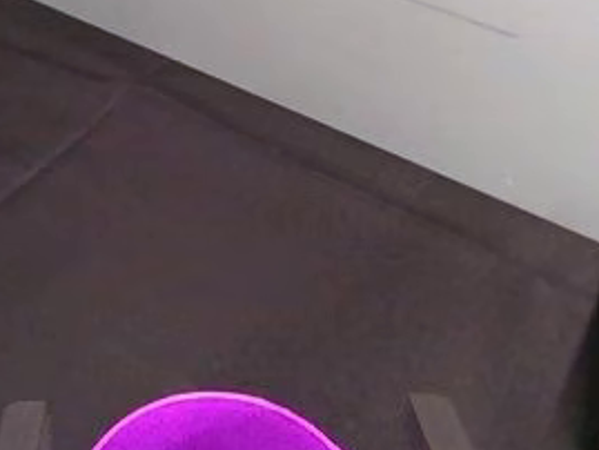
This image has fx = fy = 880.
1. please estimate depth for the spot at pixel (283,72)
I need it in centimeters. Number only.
78.8
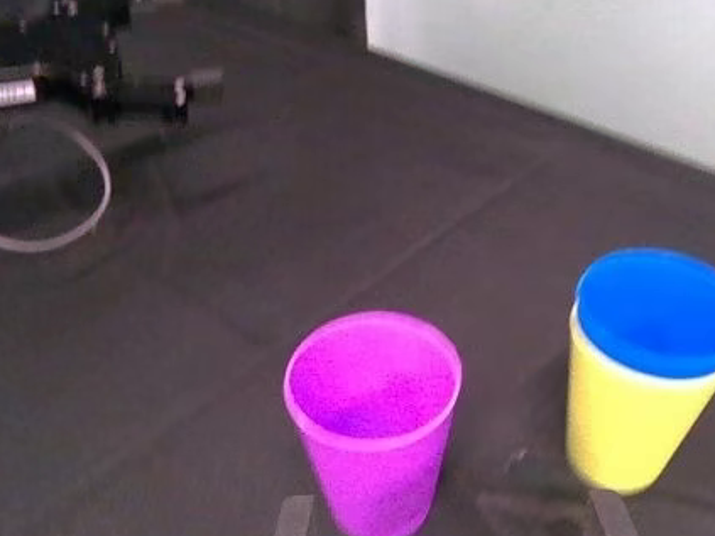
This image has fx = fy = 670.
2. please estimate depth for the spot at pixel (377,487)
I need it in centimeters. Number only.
23.5
